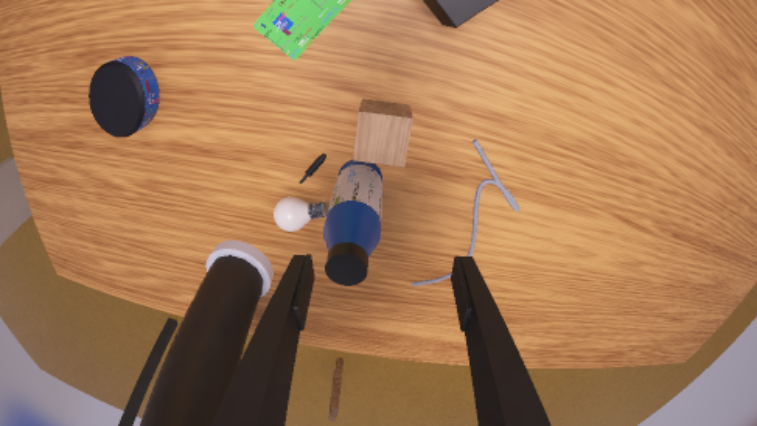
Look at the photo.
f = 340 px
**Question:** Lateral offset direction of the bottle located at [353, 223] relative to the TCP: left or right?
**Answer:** left

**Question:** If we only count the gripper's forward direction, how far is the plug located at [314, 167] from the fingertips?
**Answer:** 7.6 inches

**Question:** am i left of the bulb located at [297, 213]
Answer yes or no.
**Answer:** no

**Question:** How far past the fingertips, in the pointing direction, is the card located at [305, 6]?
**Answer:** 7.9 inches

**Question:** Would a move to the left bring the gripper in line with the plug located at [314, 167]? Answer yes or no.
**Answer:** yes

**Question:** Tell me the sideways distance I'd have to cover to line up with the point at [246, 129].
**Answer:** left 5.5 inches

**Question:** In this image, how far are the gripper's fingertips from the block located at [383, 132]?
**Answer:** 6.2 inches

